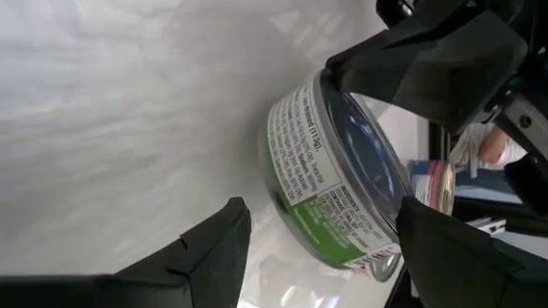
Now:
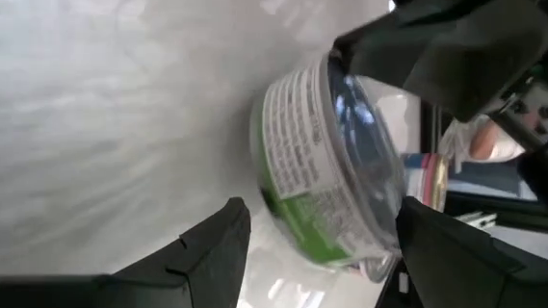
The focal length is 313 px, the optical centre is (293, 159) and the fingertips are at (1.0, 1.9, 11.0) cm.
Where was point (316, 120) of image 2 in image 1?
[315, 130]
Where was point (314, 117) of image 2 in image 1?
[313, 128]
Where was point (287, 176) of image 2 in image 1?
[295, 183]
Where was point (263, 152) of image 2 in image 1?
[271, 163]
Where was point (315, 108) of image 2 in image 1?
[313, 119]
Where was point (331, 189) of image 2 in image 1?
[335, 188]
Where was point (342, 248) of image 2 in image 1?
[353, 245]
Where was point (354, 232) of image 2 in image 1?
[363, 227]
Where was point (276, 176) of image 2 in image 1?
[285, 185]
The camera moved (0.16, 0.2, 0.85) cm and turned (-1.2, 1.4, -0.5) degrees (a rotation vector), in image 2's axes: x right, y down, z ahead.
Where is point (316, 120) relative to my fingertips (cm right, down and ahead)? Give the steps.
Same point in image 1: (315, 130)
Lens distortion: small
With the camera's turn undone = (315, 130) rotated by (1.2, -1.4, 0.5) degrees = (308, 124)
Parallax in x = 308 - 316 = -8 px, too small to triangulate
Depth by eye ≈ 10.7 cm
Right of the camera = (x - centre x) · depth / focal length = (316 - 293) · 10.7 / 313 = 0.8 cm
Down from the camera = (y - centre y) · depth / focal length = (120 - 159) · 10.7 / 313 = -1.3 cm
Offset = (right, down, depth) - fingertips = (0.8, -1.3, 10.7) - (1.0, 1.9, 11.0) = (-0.2, -3.2, -0.3) cm
Between the fingers? no
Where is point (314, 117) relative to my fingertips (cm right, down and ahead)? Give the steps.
Same point in image 1: (313, 128)
Lens distortion: small
With the camera's turn undone = (313, 128) rotated by (1.2, -1.4, 0.5) degrees = (306, 122)
Parallax in x = 306 - 314 = -8 px, too small to triangulate
Depth by eye ≈ 10.8 cm
Right of the camera = (x - centre x) · depth / focal length = (314 - 293) · 10.8 / 313 = 0.7 cm
Down from the camera = (y - centre y) · depth / focal length = (117 - 159) · 10.8 / 313 = -1.4 cm
Offset = (right, down, depth) - fingertips = (0.7, -1.4, 10.8) - (1.0, 1.9, 11.0) = (-0.3, -3.3, -0.2) cm
Between the fingers? no
